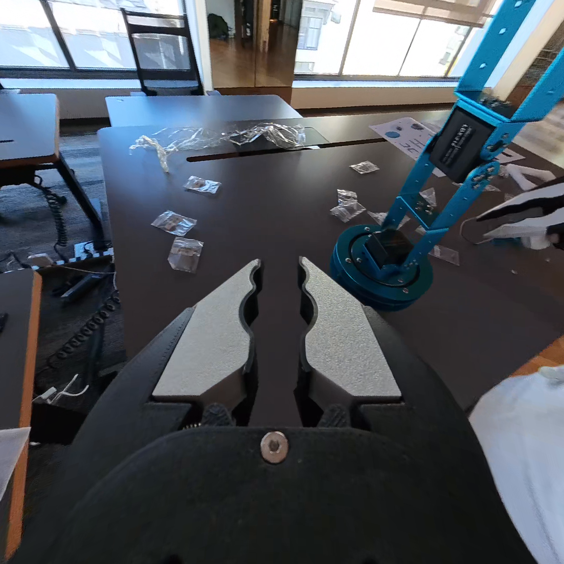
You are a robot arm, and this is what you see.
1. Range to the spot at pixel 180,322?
Approximately 9 centimetres.
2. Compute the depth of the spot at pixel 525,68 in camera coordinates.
Approximately 429 centimetres.
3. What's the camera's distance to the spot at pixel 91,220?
Approximately 164 centimetres.
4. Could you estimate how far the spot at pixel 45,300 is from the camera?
Approximately 134 centimetres.
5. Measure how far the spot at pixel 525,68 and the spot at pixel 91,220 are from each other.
Approximately 719 centimetres.
